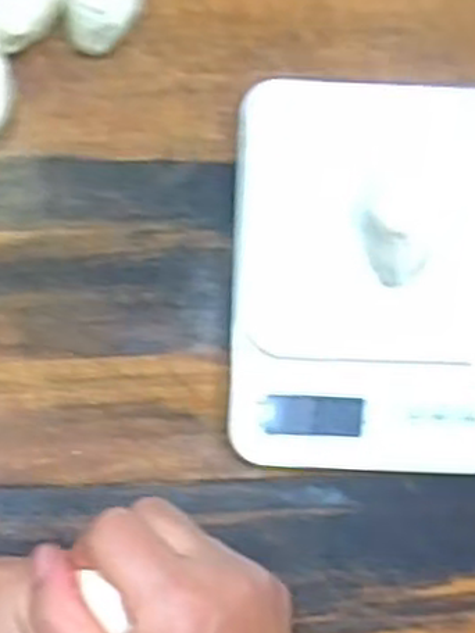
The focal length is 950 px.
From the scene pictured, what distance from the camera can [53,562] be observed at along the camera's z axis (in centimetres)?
33.6

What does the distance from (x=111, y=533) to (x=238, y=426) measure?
0.178m

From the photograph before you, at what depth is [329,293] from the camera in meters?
0.509

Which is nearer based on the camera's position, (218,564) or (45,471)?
(218,564)

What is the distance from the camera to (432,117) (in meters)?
0.521

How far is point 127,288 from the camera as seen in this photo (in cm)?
52.3

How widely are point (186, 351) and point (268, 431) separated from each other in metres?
0.065

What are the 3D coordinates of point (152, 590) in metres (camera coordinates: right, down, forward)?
(-0.029, 0.093, 0.314)

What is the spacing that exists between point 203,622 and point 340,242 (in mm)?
249

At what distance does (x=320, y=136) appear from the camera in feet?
1.678

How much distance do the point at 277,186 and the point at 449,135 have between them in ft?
0.305

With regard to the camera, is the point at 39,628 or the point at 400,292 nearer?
the point at 39,628

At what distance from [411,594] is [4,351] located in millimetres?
261

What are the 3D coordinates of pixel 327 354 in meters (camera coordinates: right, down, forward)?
(0.047, 0.021, 0.508)

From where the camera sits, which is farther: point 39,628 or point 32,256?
point 32,256

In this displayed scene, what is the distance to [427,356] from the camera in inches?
20.23

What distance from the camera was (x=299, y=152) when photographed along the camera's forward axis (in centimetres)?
51.0

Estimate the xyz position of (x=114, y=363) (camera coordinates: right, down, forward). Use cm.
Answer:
(-6.7, 2.5, 51.7)

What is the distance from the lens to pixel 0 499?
1.640 ft

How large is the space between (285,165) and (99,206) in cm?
10.3

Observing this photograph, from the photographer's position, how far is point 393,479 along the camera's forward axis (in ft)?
1.731
